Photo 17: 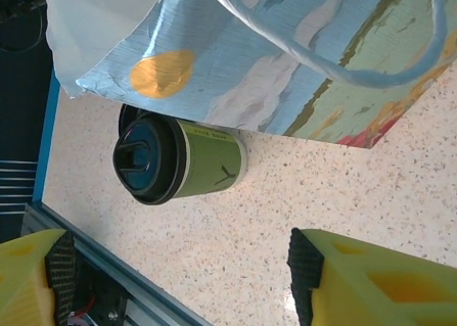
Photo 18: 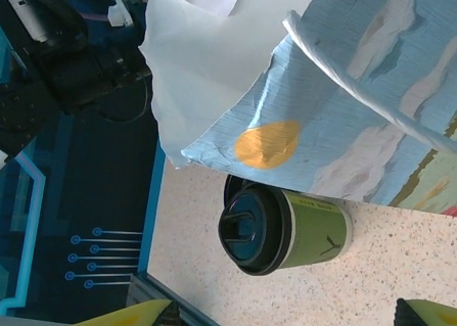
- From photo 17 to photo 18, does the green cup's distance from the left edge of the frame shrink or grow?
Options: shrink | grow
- grow
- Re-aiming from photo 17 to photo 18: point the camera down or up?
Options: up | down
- up
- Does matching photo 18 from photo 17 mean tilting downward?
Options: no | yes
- no
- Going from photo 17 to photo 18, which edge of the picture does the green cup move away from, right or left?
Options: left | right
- left
